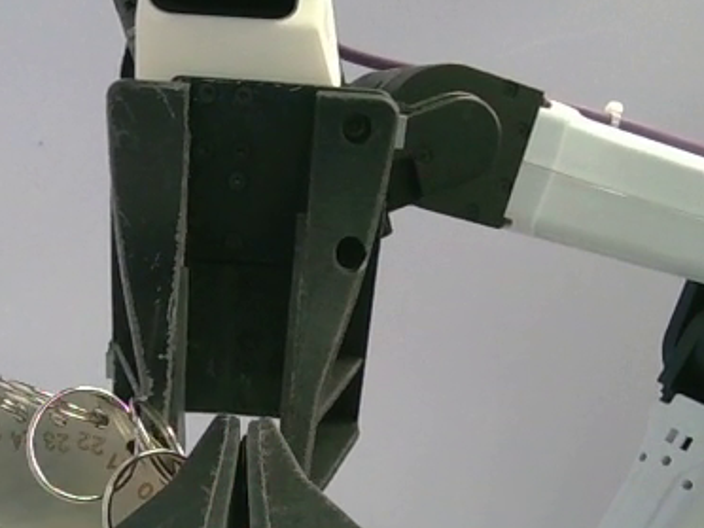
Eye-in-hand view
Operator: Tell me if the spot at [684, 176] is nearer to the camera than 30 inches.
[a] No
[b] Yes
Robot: b
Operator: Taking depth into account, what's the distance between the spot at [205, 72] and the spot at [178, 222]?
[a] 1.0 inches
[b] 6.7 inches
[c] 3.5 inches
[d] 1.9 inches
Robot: d
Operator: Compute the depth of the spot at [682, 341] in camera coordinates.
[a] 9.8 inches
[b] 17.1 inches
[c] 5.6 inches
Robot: b
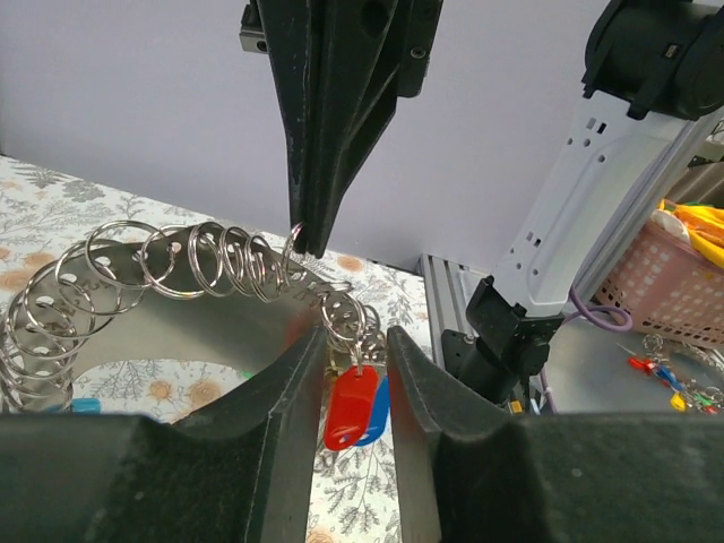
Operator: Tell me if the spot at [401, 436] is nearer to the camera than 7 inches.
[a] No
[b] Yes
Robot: b
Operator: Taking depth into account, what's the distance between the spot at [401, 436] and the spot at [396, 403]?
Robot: 0.4 inches
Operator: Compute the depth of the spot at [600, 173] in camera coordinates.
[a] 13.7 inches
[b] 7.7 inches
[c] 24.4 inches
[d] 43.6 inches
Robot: a
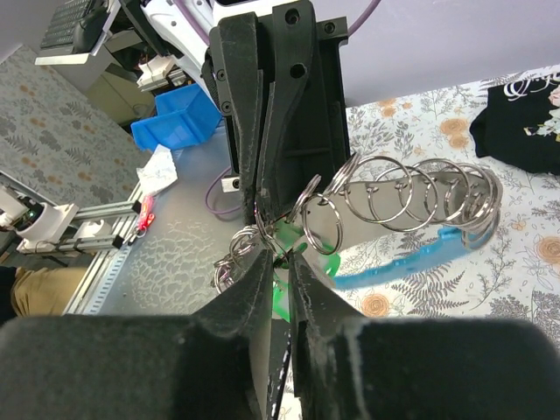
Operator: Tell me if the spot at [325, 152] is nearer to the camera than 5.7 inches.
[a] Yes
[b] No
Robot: b
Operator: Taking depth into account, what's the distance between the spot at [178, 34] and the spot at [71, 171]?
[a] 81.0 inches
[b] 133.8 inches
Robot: a
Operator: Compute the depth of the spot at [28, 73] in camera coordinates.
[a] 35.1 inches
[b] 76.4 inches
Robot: b
